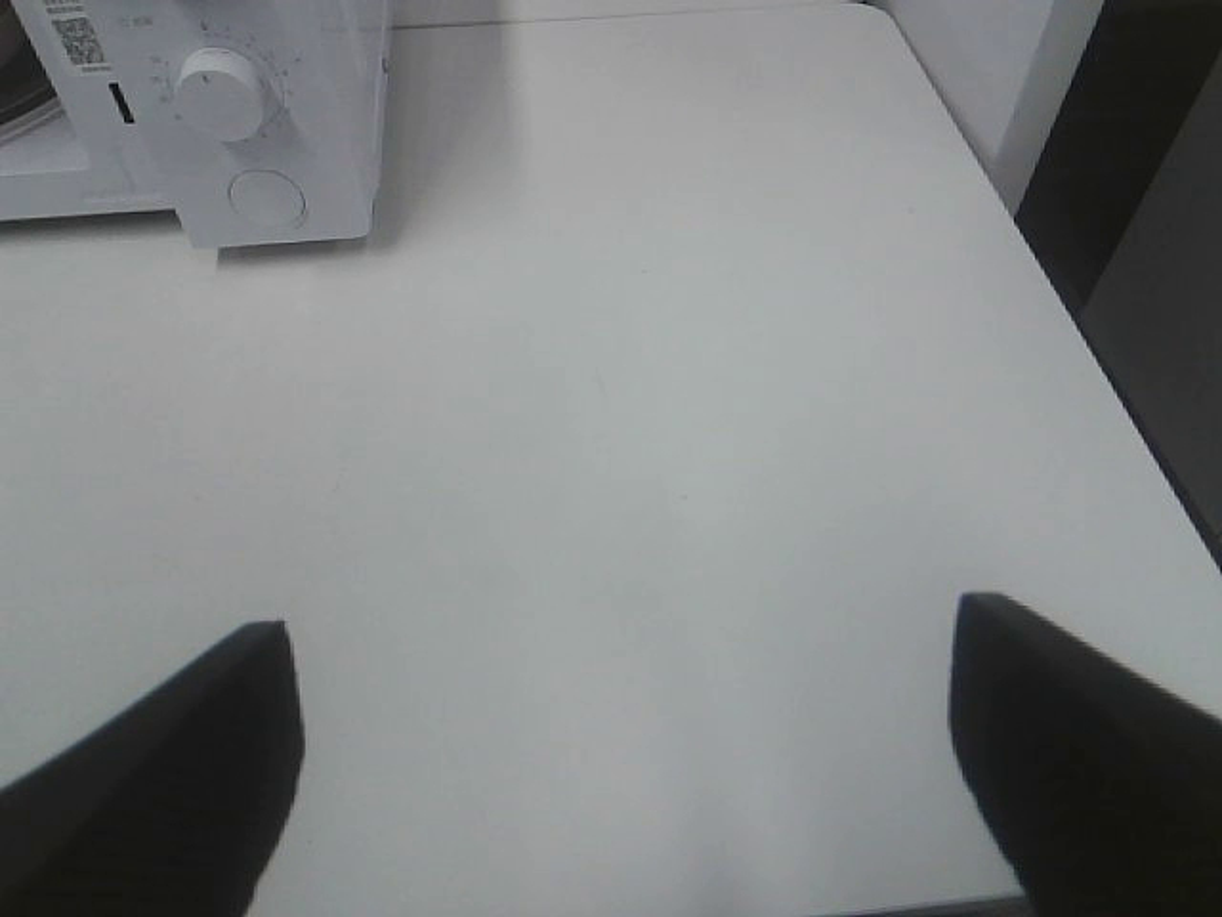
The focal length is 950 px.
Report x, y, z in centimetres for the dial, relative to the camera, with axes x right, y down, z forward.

(-16.7, -14.2, 41.8)

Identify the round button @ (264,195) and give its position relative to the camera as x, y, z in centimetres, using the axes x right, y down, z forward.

(-17.2, -11.4, 47.9)

